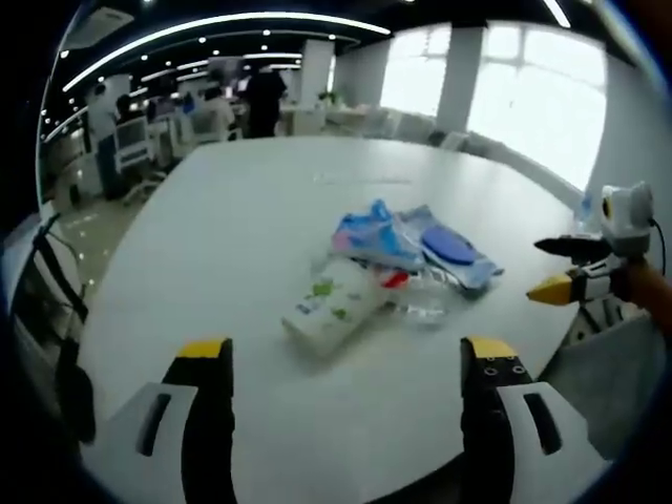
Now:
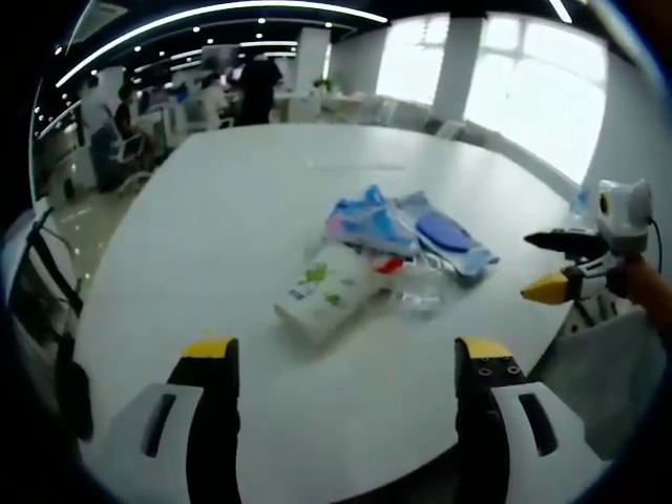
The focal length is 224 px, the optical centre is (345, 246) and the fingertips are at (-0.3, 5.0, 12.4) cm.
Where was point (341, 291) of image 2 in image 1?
[347, 305]
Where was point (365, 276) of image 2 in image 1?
[371, 290]
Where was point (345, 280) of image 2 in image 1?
[351, 294]
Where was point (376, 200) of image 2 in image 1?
[381, 215]
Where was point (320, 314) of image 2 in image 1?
[327, 328]
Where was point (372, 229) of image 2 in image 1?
[377, 244]
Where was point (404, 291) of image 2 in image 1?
[409, 304]
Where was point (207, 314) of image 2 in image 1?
[212, 324]
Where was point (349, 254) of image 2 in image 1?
[355, 269]
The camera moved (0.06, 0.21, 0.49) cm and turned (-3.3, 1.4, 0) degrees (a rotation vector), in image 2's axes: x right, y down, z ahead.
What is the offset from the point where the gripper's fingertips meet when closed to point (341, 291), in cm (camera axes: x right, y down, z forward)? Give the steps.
Match in image 1: (347, 305)
Lens distortion: small
With the camera's turn undone = (347, 305) rotated by (3.3, -1.4, 0) degrees = (342, 291)
Disparity in x = 342 - 341 = 1 px, too small to triangulate
Depth by eye: about 19.0 cm
Right of the camera = (x - centre x) * depth / focal length = (341 - 345) * 19.0 / 224 = -0.3 cm
Down from the camera = (y - centre y) * depth / focal length = (291 - 246) * 19.0 / 224 = 3.8 cm
From the fingertips = (right, down, depth) - fingertips = (-0.3, 3.8, 19.0) - (-0.3, 5.0, 12.4) = (0.0, -1.2, 6.6) cm
Between the fingers? no
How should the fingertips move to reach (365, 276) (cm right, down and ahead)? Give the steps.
Match in image 1: (371, 290)
Lens distortion: small
With the camera's turn undone = (371, 290) rotated by (3.3, -1.4, 0) degrees = (365, 277)
Disparity in y = 277 - 276 = 1 px, too small to triangulate
Depth by eye: about 20.7 cm
Right of the camera = (x - centre x) * depth / focal length = (365 - 345) * 20.7 / 224 = 1.8 cm
Down from the camera = (y - centre y) * depth / focal length = (276 - 246) * 20.7 / 224 = 2.8 cm
From the fingertips = (right, down, depth) - fingertips = (1.8, 2.8, 20.7) - (-0.3, 5.0, 12.4) = (2.1, -2.2, 8.3) cm
Between the fingers? no
